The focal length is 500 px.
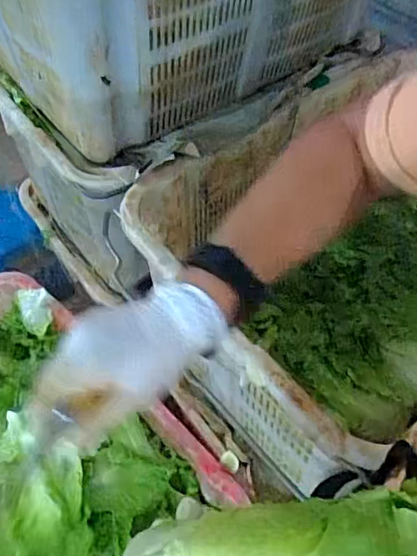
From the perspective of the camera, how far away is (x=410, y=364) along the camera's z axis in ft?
2.467

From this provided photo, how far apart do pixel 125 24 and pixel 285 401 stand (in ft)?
1.503

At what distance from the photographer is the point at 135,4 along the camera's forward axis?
55.4 centimetres

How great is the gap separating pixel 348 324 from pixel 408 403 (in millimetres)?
131

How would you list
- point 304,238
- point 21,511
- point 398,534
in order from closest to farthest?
1. point 398,534
2. point 304,238
3. point 21,511

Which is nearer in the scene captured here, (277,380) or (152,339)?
(152,339)

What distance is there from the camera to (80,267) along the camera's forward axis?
3.270 feet

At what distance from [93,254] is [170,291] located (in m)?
0.587

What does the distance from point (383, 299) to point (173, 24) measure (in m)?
0.517

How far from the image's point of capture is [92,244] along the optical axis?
2.891ft

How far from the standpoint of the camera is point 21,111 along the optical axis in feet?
2.510

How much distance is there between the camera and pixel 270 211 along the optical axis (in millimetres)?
390

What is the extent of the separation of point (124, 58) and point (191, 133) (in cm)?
18.0

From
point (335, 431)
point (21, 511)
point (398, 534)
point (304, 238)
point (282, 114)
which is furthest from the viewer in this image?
point (282, 114)

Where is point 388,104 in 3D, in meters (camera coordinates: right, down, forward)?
(0.127, -0.124, 0.354)

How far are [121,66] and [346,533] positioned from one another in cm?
54.9

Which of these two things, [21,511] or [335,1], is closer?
[21,511]

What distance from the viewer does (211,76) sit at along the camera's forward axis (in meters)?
0.733

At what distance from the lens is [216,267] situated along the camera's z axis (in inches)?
14.41

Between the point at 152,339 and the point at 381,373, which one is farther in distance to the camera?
the point at 381,373

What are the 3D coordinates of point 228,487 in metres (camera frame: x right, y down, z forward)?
(0.028, 0.310, 0.771)

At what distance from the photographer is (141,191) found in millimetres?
682

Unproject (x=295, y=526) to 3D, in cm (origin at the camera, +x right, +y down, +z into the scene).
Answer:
(5.2, 15.0, 31.9)
